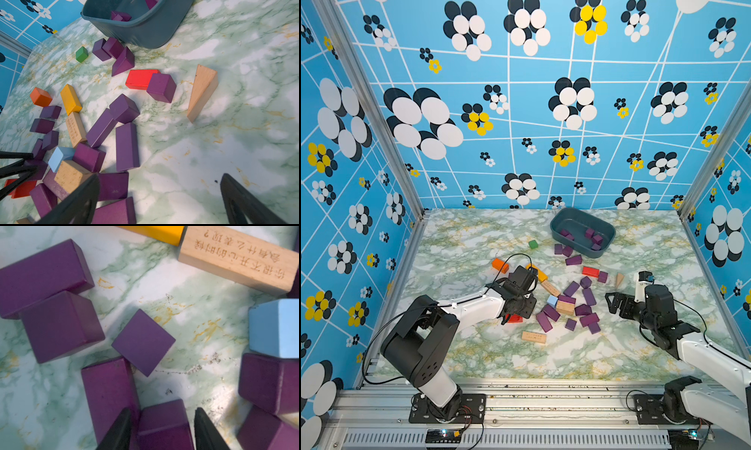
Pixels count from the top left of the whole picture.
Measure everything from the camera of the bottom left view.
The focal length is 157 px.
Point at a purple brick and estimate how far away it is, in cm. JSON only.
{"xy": [164, 441], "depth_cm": 8.2}
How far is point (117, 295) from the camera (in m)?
0.115
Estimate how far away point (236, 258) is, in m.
0.102
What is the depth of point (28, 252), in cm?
11.5
